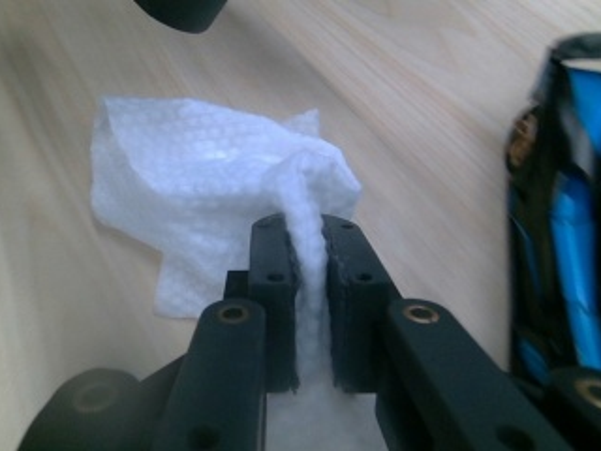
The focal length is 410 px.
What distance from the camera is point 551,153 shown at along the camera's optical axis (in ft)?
0.409

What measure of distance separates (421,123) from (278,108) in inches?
2.11

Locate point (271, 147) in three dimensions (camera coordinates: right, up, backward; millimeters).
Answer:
(-8, 20, -103)

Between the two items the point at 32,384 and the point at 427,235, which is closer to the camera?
the point at 32,384

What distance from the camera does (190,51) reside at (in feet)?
0.556

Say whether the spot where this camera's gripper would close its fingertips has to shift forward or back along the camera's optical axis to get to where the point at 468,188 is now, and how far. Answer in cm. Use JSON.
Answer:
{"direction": "forward", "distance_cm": 3.1}

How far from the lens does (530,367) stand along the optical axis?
11.0 cm

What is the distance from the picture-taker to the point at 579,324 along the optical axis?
0.329ft

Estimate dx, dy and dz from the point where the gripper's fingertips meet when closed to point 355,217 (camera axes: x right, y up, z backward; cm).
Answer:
(1.9, 0.9, -2.4)

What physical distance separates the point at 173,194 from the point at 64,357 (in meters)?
0.060

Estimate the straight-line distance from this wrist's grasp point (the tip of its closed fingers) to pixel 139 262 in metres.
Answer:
0.052

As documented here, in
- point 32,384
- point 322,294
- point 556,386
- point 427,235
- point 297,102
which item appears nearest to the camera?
point 556,386

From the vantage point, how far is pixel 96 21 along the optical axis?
0.583 feet

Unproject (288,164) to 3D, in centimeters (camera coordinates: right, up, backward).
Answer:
(-0.3, 1.4, -9.5)

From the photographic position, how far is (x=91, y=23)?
0.177m

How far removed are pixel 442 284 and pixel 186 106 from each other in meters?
0.092

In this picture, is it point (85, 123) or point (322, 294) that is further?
point (85, 123)

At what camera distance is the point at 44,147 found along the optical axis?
0.145 m

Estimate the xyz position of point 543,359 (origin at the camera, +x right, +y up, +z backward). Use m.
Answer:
(0.060, -0.033, -0.106)

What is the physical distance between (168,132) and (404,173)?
0.081 meters

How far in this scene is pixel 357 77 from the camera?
16.5 centimetres

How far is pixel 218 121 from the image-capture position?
0.351ft

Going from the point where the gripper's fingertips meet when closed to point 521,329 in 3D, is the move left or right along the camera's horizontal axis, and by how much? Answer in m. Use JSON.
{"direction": "right", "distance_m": 0.061}

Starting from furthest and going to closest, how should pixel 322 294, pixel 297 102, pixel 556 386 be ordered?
pixel 297 102 > pixel 322 294 > pixel 556 386

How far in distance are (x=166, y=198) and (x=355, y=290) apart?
0.057m

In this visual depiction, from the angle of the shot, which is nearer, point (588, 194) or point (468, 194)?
point (588, 194)

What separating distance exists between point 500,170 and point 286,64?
3.57 inches
